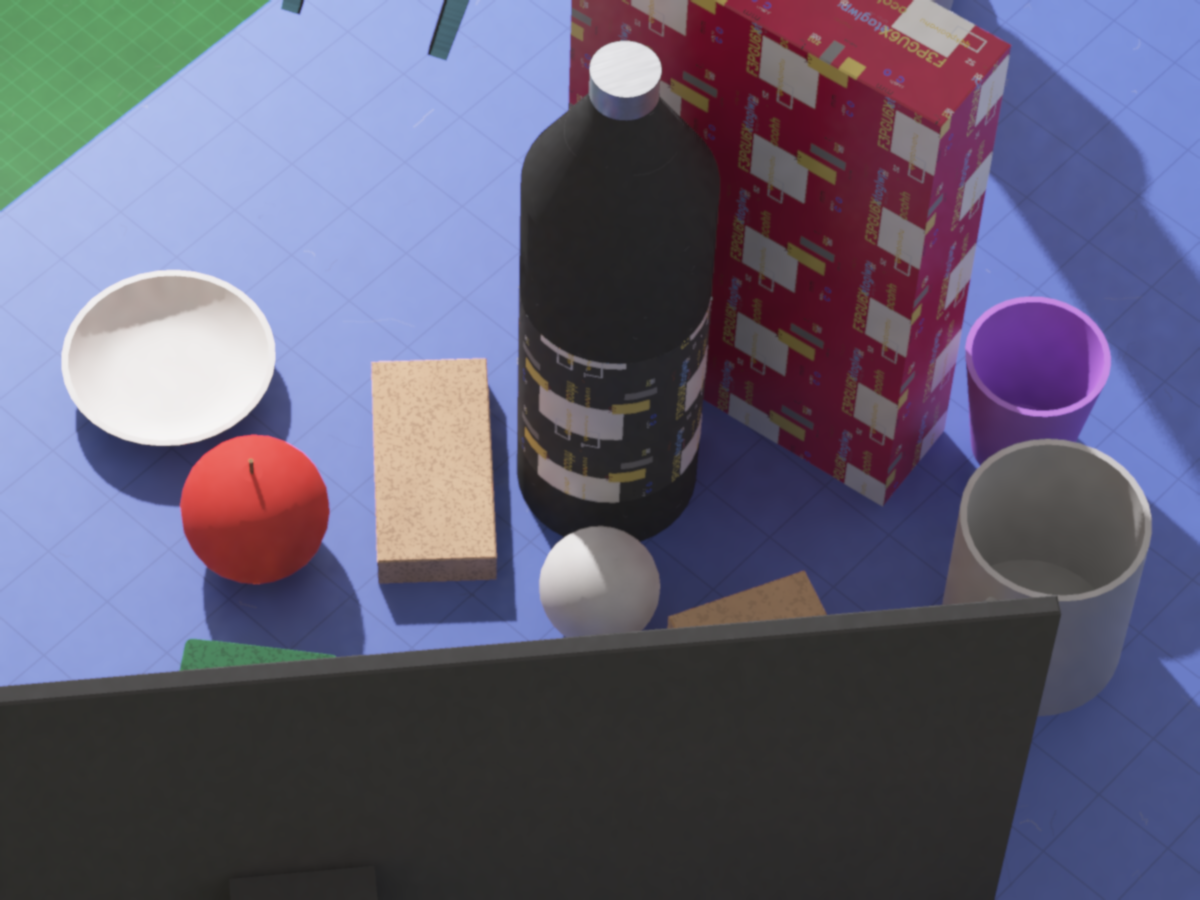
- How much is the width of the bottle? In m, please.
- Approximately 0.09 metres.
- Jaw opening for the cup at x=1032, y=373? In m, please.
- 0.07 metres or so.
